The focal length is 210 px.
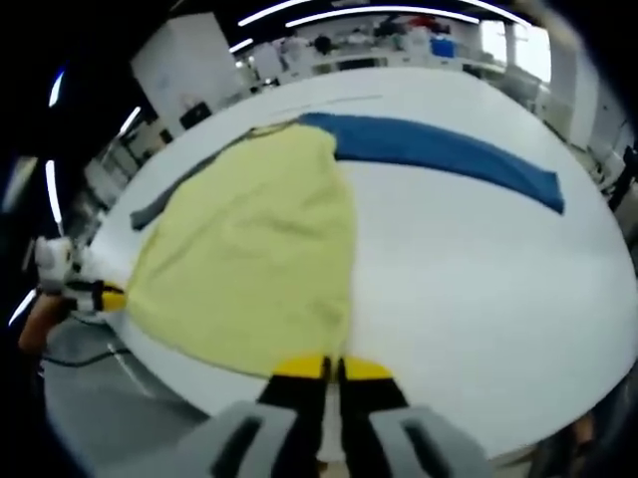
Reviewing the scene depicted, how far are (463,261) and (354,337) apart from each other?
9.4cm

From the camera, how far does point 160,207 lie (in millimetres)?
335

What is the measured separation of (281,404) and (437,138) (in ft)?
0.996

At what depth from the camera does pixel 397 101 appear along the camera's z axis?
322 mm

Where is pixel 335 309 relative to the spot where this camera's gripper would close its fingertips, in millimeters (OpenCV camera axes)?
(-7, -23, 5)

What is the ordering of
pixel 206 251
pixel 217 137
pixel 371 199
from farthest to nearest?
pixel 217 137 → pixel 206 251 → pixel 371 199

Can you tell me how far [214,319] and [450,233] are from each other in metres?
0.207

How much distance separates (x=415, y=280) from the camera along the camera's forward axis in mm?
134

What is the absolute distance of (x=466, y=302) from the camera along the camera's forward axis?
0.378 ft

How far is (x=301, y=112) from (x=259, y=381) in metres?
0.503

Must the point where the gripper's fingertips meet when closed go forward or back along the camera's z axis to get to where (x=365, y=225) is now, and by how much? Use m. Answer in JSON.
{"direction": "forward", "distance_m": 0.041}

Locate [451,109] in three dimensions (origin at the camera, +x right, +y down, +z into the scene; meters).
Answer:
(0.232, -0.286, 0.270)

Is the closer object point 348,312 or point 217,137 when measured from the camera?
point 348,312

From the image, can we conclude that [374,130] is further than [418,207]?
Yes

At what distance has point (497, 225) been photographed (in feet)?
0.443

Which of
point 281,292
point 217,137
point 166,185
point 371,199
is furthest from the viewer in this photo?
point 217,137

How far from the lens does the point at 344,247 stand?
16.1 centimetres

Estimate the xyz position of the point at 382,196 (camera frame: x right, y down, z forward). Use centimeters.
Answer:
(4.9, -5.7, 18.2)

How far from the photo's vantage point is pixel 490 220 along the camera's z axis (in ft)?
0.457

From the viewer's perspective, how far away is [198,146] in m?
0.525

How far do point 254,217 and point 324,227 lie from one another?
0.085m

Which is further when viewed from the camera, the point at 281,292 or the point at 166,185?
the point at 166,185

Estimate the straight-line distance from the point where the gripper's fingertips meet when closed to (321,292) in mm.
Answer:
40

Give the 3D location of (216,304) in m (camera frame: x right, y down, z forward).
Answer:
(-0.099, 0.040, 0.164)

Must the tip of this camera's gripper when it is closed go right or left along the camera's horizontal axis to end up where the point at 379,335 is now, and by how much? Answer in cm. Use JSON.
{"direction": "right", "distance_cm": 2.0}

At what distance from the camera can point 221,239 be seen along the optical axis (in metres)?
0.208

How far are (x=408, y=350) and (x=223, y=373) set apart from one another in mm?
134
